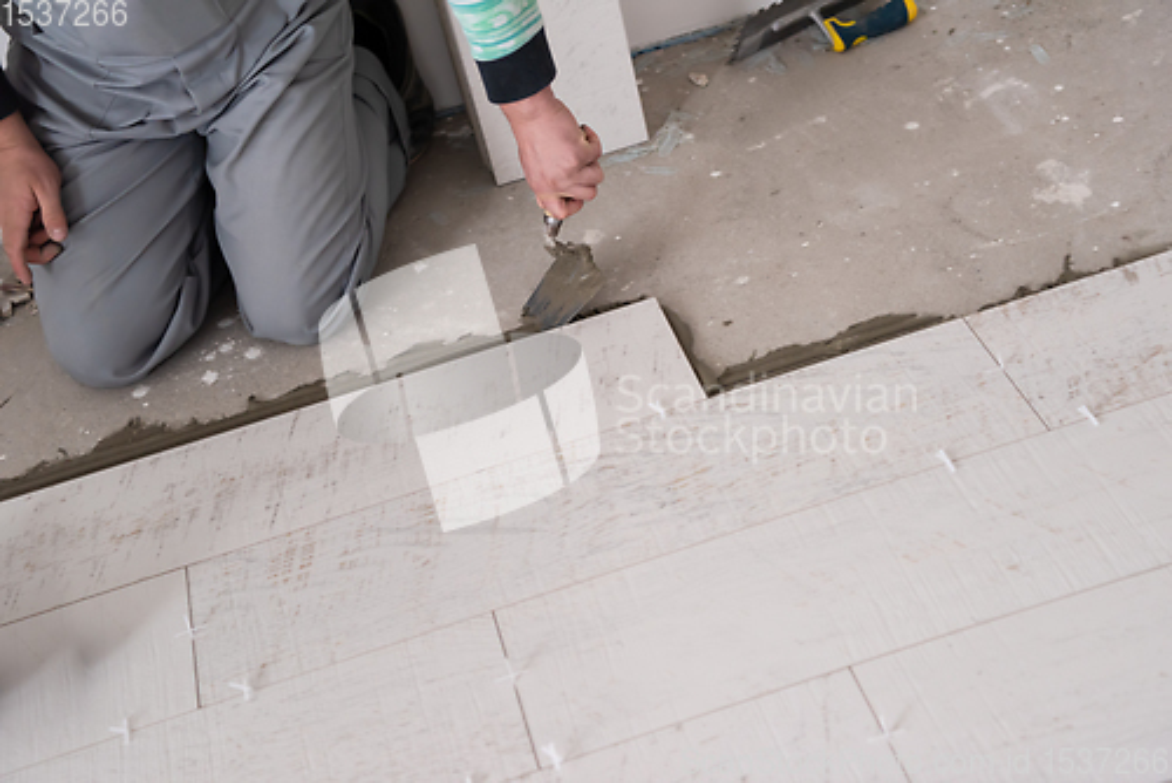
How long is the white ceramic tile at (580, 521), as best you can tell? In metres, please. Round it. -> 0.9 m
Tell me the distance from the viewpoint to the white ceramic tile at (580, 521). In metres, please. Round it. -> 1.3 m
